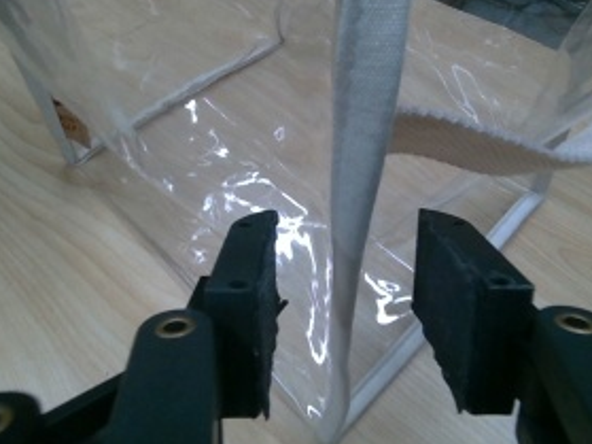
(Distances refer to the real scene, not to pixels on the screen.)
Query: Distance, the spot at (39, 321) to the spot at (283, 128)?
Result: about 0.193m
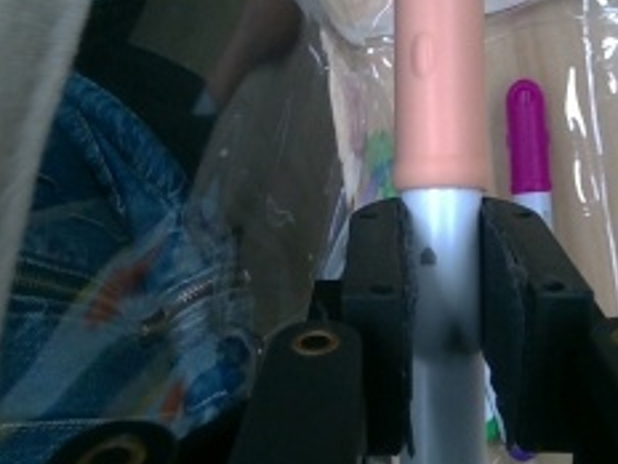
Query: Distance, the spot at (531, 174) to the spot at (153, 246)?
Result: about 0.185m
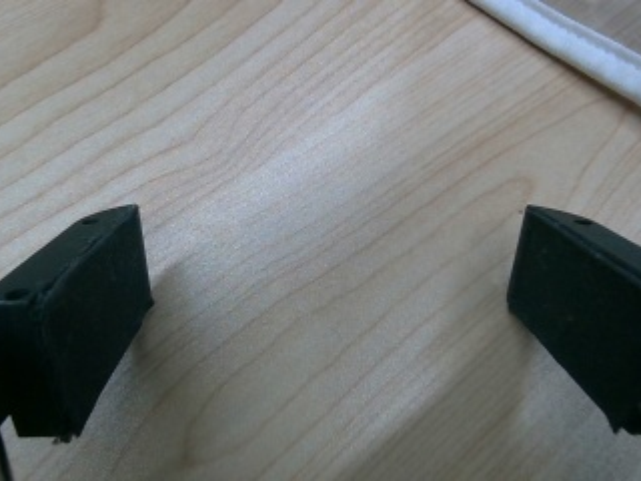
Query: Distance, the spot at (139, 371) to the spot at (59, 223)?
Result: about 0.043m
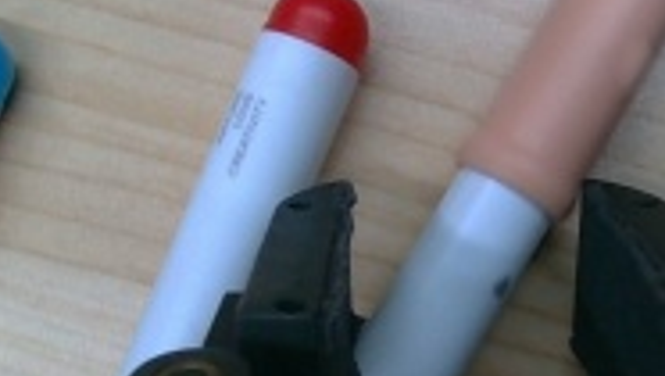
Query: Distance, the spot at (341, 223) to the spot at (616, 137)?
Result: about 0.054m
